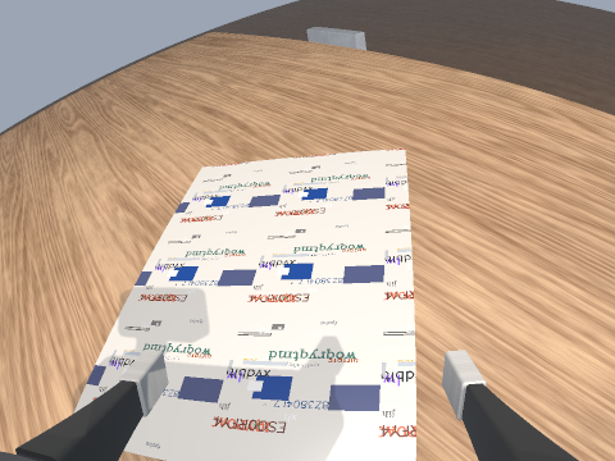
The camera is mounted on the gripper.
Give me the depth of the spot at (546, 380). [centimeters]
That's 18.8 centimeters.
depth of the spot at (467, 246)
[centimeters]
It's about 27.5 centimeters away.
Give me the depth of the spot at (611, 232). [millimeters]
Depth: 252 millimeters.
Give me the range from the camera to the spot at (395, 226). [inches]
Approximately 12.0 inches.
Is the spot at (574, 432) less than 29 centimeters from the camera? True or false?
true
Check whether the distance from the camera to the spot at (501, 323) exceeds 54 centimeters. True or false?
false
